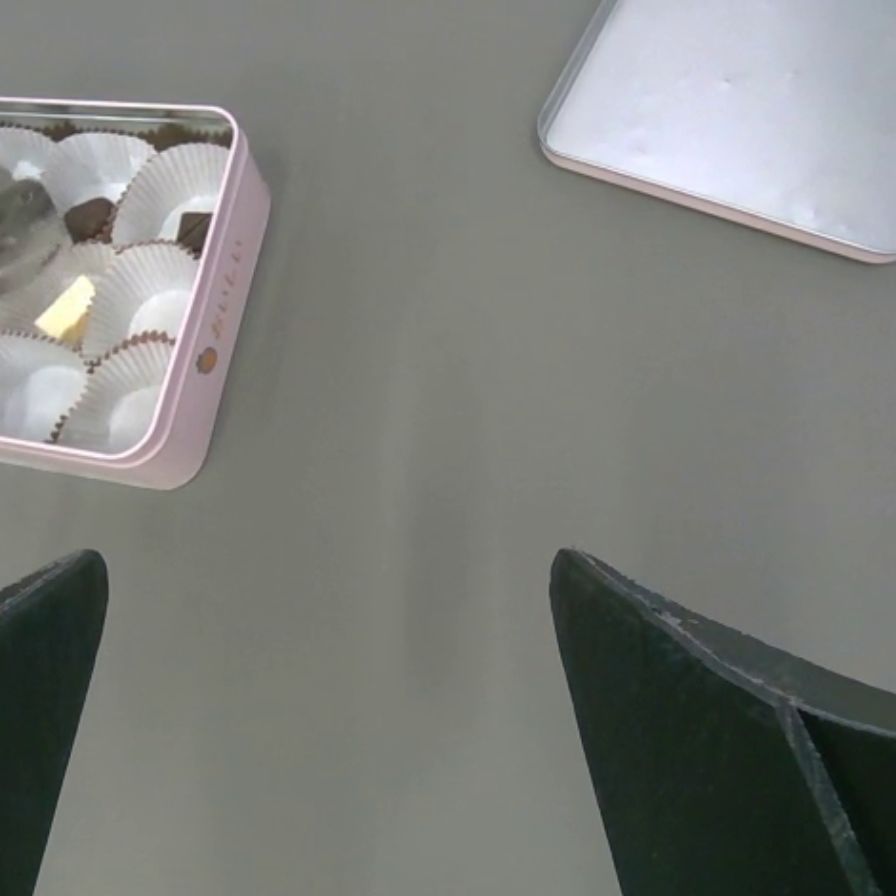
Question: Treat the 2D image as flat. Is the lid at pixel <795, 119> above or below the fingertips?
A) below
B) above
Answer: B

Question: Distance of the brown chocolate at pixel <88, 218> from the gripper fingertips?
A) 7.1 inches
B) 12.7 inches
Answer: B

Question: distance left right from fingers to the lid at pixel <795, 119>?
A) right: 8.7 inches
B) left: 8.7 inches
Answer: A

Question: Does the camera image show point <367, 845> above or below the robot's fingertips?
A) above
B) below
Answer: B

